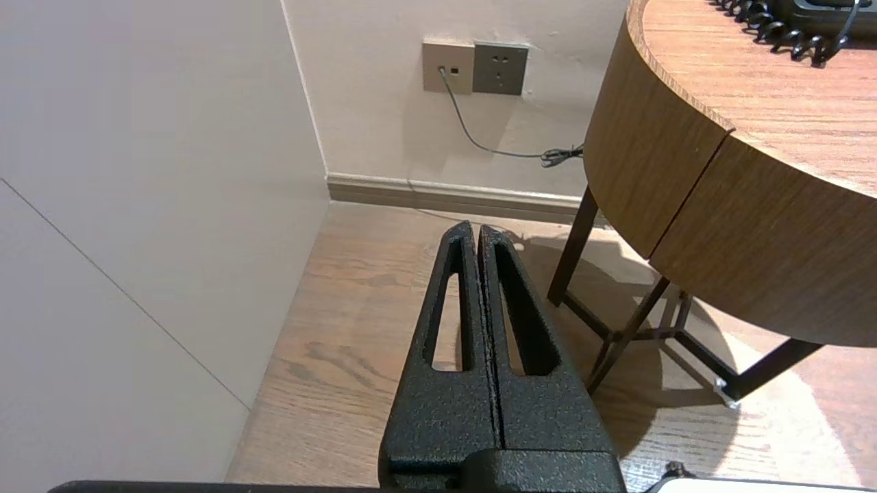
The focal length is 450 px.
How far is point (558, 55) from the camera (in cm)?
70.6
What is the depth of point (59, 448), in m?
0.396
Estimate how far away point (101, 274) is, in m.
0.422
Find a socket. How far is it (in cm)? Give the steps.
Location: (501, 59)
Edges: (474, 66), (524, 70)
Size in pixels = sqrt((524 - 474)^2 + (70 - 66)^2) = 50 px
Real size: about 8.2 cm
Distance from the camera = focal length * real size / size in pixels = 450 * 8.2 / 50 = 73.8 cm
